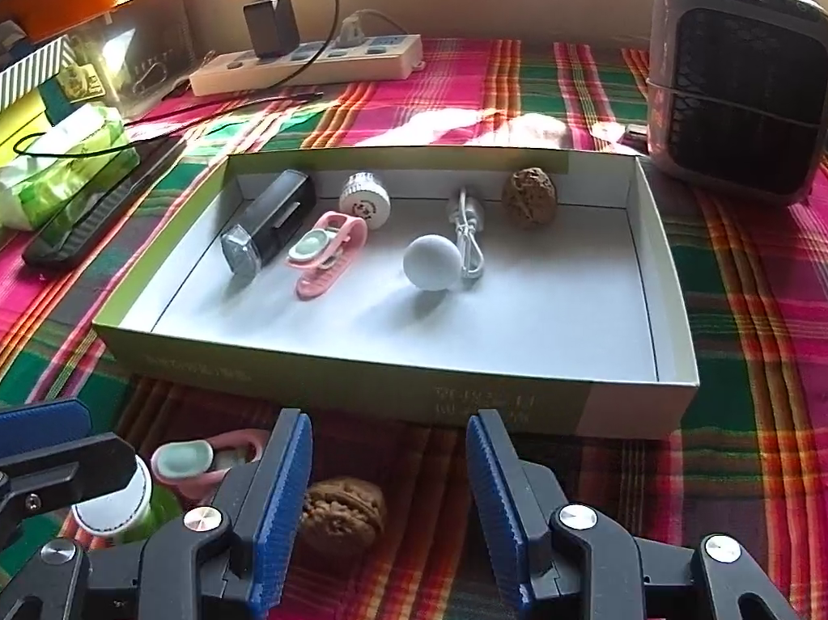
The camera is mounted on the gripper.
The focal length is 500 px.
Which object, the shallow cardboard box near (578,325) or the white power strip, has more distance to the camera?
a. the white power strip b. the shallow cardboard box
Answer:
a.
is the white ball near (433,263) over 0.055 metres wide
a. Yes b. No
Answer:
b.
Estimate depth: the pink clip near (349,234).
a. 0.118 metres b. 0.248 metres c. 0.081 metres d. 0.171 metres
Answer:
b.
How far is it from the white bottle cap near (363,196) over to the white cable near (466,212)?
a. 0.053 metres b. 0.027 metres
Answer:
a.
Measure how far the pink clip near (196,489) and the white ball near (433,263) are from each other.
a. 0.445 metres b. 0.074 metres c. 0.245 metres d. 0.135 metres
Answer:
d.
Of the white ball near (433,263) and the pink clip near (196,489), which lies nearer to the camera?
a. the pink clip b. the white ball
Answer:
a.
